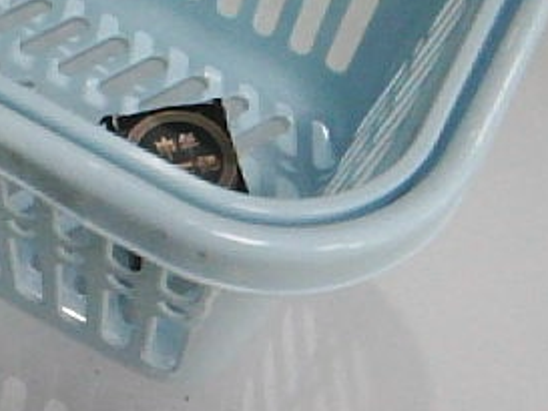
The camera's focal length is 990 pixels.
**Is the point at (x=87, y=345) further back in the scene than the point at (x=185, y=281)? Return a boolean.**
True

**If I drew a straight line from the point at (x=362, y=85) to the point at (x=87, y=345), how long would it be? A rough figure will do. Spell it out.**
Seventeen centimetres.

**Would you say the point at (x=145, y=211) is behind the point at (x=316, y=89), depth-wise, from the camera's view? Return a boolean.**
False

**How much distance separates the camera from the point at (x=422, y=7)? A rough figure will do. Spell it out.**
Forty centimetres.

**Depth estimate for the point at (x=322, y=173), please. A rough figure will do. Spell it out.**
Forty-six centimetres.

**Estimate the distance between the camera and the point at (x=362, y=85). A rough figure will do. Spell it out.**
Forty-five centimetres.

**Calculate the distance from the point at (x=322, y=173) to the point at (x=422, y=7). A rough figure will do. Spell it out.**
Nine centimetres.

